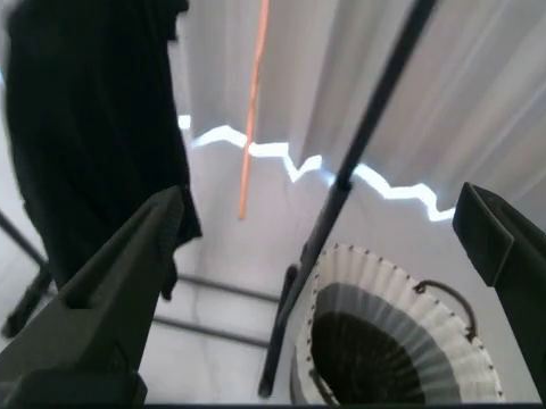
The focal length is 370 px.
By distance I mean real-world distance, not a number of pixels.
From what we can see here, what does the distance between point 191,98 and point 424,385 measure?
1.204 meters

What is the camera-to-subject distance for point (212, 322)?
3.727 ft

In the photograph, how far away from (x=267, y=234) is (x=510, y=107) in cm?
87.7

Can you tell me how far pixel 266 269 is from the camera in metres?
1.243

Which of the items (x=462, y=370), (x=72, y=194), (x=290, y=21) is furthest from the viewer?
(x=290, y=21)

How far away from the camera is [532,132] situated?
1.126 metres

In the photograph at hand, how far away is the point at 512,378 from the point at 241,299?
0.941 meters

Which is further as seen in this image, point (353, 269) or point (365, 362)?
point (365, 362)

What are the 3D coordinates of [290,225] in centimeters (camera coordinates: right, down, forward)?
(6.7, 7.7, 133.9)

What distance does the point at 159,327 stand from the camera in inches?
43.60

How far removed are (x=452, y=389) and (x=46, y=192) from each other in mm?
895

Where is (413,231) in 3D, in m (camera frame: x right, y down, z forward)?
(0.553, 0.105, 1.412)

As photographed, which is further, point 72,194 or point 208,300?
point 208,300

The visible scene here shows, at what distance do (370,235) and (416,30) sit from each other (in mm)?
1103

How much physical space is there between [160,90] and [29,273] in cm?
93.2

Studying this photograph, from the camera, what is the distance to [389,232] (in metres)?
1.398

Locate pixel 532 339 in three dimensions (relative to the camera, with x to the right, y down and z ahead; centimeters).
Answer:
(9.8, 5.1, 13.2)

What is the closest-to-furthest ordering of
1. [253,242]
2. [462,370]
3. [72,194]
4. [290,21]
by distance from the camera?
[72,194] < [462,370] < [290,21] < [253,242]

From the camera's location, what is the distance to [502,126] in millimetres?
1134

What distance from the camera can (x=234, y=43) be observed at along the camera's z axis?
3.975 feet

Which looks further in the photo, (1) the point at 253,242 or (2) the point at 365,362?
(1) the point at 253,242

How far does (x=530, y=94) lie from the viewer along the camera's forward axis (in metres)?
1.025

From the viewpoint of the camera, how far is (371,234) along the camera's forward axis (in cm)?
138.3
